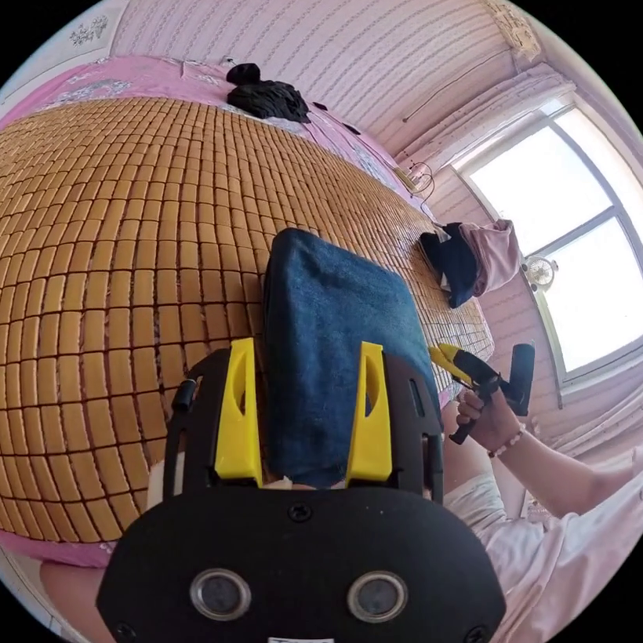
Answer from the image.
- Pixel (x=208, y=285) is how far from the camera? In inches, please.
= 10.1
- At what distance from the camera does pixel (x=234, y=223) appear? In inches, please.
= 12.7
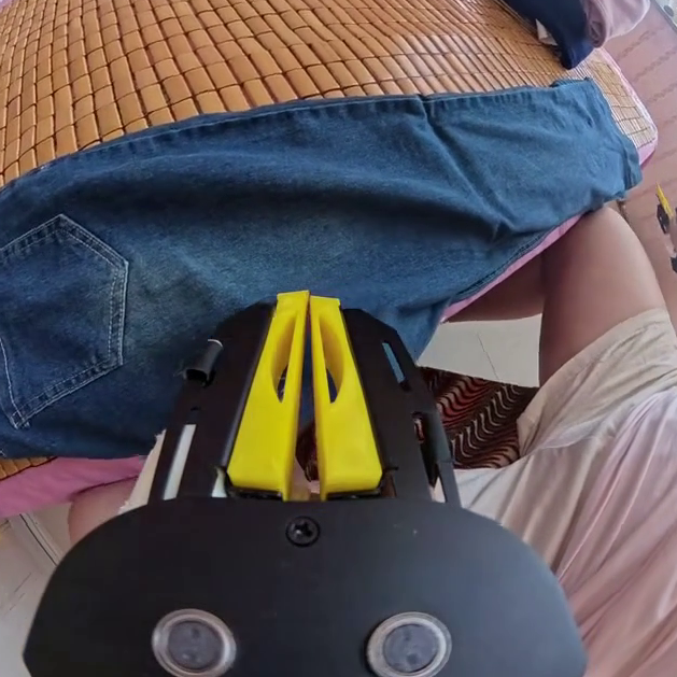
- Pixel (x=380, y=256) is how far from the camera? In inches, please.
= 11.3
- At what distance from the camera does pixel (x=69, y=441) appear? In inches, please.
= 8.5
